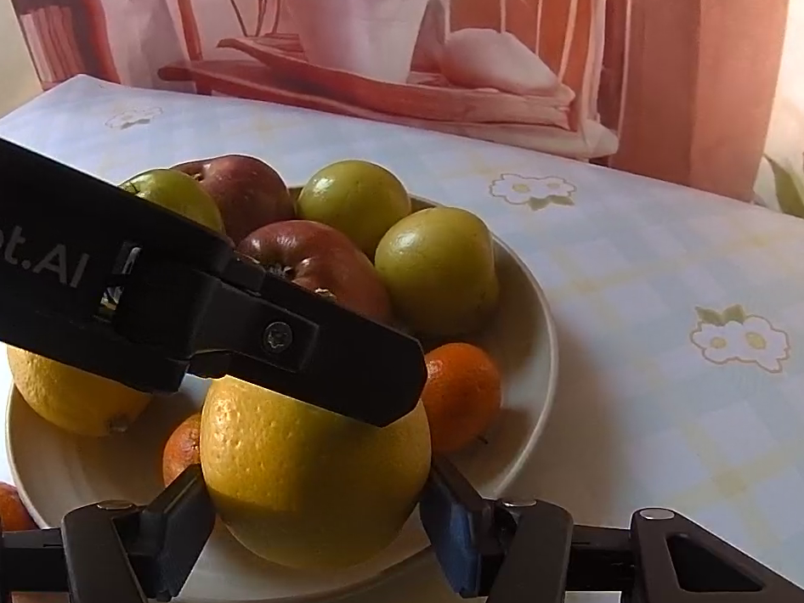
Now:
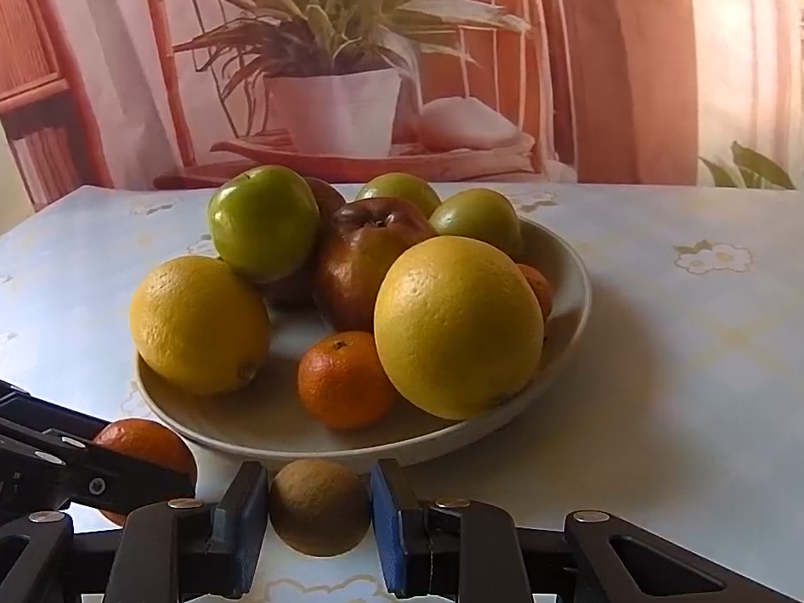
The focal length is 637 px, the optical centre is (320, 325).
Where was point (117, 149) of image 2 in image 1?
[122, 35]
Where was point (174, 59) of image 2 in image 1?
out of view
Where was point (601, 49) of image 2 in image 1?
[670, 5]
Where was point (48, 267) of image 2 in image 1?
hidden
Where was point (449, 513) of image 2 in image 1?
on the gripper
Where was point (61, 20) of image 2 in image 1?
out of view
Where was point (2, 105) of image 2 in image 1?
out of view
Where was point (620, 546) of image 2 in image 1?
on the gripper
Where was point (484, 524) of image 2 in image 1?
on the gripper
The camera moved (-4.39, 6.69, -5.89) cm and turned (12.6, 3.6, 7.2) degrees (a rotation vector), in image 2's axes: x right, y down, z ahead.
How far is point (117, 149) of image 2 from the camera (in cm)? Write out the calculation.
Match in image 1: (122, 35)
Lens distortion: too large to triangulate
Estimated depth ~ 71.1 cm
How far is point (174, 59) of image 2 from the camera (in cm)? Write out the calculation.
Match in image 1: out of view, so can't triangulate
Estimated depth ~ 61.5 cm
